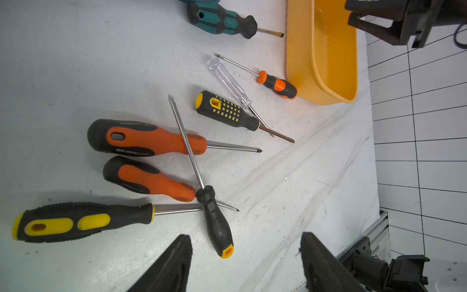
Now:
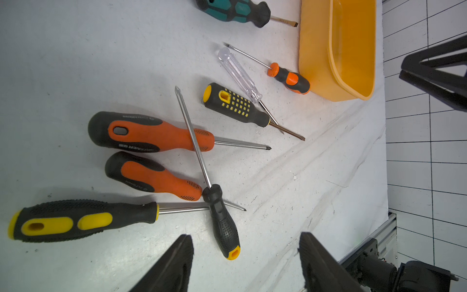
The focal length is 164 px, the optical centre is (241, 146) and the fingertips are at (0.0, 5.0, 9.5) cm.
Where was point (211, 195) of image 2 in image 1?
[204, 196]
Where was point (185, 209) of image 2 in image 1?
[180, 210]
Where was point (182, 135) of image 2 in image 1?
[175, 139]
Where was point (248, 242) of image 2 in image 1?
[241, 241]
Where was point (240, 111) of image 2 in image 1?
[230, 116]
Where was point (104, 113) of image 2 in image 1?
[103, 121]
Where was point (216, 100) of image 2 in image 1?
[207, 106]
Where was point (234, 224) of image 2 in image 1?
[227, 224]
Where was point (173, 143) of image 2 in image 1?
[167, 147]
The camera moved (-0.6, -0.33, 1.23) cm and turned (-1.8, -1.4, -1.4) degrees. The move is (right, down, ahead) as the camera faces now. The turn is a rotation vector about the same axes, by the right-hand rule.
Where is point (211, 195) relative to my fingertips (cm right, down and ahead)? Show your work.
Same point in image 1: (204, 196)
Lens distortion: small
Without the rotation = (204, 196) rotated by (1.8, 1.4, 1.4) degrees = (207, 189)
Shift in y = 189 - 195 = -6 px, too small to triangulate
Depth ≈ 17.0 cm
Right of the camera ≈ -3.1 cm
Down from the camera ≈ 4.8 cm
From the fingertips = (right, down, depth) - fingertips = (-3.1, 4.8, 17.0) - (0.0, 5.0, 9.5) = (-3.1, -0.2, 7.5) cm
Would closing now pinch that exact spot? no
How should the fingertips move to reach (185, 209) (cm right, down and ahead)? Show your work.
Same point in image 1: (180, 210)
Lens distortion: small
Without the rotation = (180, 210) rotated by (1.8, 1.4, 1.4) degrees = (184, 202)
Shift in y = 202 - 209 = -7 px, too small to triangulate
Depth ≈ 17.7 cm
Right of the camera ≈ -6.0 cm
Down from the camera ≈ 6.4 cm
From the fingertips = (right, down, depth) - fingertips = (-6.0, 6.4, 17.7) - (0.0, 5.0, 9.5) = (-6.0, 1.4, 8.2) cm
Would closing now pinch that exact spot? no
